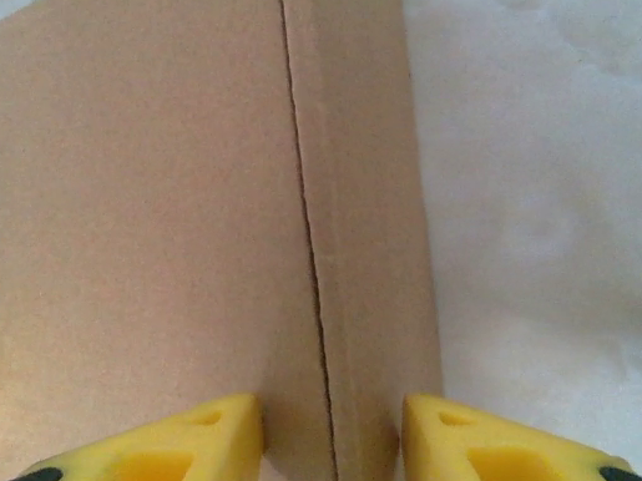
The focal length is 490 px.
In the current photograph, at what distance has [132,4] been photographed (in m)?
0.10

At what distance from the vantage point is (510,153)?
0.11 meters

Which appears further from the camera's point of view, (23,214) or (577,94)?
(23,214)

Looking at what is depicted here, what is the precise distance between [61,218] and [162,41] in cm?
5.0

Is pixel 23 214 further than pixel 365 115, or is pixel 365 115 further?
pixel 23 214

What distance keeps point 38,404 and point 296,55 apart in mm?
111

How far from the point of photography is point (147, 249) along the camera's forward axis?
0.10 m

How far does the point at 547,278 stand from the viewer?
11.0 centimetres

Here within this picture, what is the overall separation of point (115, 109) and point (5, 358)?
79 millimetres

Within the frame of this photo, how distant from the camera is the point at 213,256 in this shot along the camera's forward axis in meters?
0.09

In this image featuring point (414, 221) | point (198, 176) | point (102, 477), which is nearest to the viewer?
point (102, 477)

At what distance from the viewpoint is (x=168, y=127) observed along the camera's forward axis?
95mm

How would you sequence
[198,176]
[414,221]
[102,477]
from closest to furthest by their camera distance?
1. [102,477]
2. [198,176]
3. [414,221]

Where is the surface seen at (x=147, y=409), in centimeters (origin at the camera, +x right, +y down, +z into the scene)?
(-3.7, 3.6, 10.6)

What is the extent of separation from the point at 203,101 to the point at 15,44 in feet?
0.22

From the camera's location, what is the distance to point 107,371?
112 millimetres

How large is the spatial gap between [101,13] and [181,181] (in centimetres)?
4.2

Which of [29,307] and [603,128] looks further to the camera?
[29,307]

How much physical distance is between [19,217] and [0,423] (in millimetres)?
59

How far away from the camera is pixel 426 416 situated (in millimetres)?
80

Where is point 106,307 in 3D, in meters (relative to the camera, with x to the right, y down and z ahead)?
(-0.048, 0.015, 0.110)

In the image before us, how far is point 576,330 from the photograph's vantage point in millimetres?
108

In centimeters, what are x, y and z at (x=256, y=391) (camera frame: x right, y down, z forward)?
(-1.2, 2.8, 9.1)
